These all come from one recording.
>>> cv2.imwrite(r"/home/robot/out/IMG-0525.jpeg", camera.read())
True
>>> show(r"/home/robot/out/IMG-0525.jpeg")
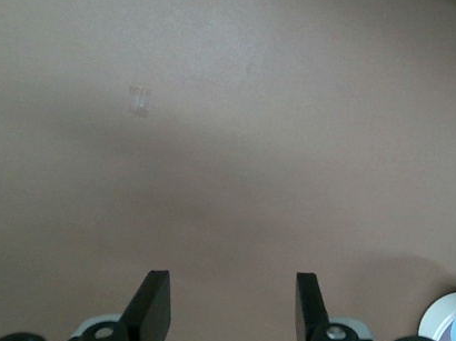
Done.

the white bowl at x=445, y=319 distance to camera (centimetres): 47
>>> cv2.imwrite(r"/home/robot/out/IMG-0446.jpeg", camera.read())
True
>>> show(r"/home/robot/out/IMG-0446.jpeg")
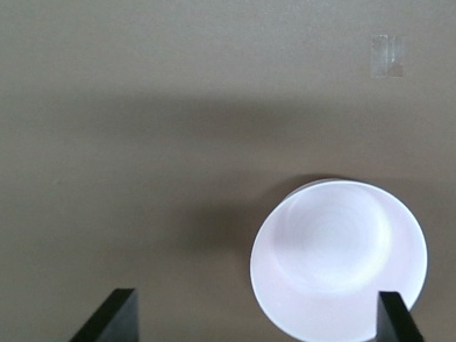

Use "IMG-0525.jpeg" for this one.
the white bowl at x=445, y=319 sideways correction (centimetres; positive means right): +21
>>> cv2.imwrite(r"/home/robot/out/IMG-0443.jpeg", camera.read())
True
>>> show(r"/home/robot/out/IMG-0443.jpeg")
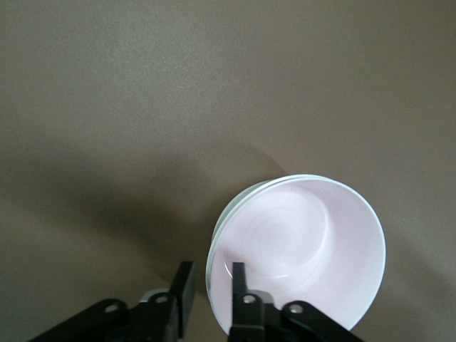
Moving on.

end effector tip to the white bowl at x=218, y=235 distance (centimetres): 3
